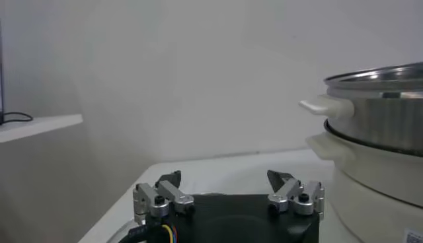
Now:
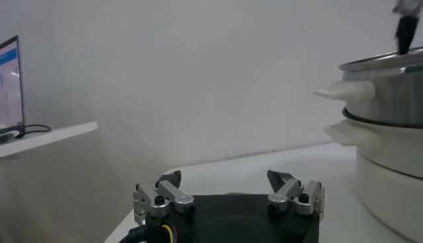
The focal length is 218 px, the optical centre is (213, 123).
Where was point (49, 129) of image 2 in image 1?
[30, 118]
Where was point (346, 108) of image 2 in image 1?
[327, 121]
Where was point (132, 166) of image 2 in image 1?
[116, 160]
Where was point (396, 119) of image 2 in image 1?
[371, 139]
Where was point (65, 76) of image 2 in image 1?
[50, 64]
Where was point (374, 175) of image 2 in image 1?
[348, 188]
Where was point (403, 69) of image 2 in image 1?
[381, 93]
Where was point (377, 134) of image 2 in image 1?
[353, 150]
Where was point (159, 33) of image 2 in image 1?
[151, 27]
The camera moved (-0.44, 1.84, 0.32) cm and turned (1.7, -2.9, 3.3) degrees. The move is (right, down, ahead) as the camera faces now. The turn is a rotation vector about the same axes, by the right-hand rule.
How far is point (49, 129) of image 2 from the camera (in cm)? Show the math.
In image 1: (30, 118)
Lens distortion: small
Without the rotation = (30, 118) rotated by (-1.7, 2.9, -3.3) degrees = (48, 134)
Parallax in y = 134 − 129 = 5 px, too small to triangulate
Depth by eye ≈ 59.1 cm
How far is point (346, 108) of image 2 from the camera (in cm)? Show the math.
In image 1: (327, 121)
Lens distortion: small
Without the rotation = (327, 121) rotated by (-1.7, 2.9, -3.3) degrees = (341, 120)
Parallax in y = 120 − 108 = 12 px
Pixels from centre = 120 − 123 = -3 px
Depth = (focal length × move down − pixels from centre × move ahead) / parallax = (218 × 1.84 − (-3) × 0.32) / 12 = (401.12 − (-0.96)) / 12 = 402.08 / 12 = 33.5 cm
